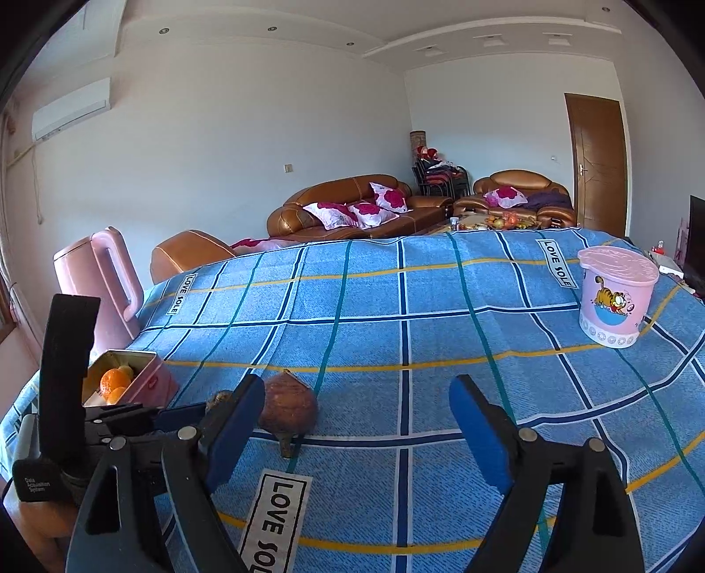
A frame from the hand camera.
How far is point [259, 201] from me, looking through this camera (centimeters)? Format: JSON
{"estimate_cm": 239.9}
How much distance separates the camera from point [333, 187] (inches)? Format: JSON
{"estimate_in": 107.3}
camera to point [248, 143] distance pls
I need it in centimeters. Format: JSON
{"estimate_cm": 214.8}
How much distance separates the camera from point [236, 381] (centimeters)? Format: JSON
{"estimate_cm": 24.7}
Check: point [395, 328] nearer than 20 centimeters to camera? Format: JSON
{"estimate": false}
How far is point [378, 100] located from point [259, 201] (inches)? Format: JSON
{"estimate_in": 98.3}
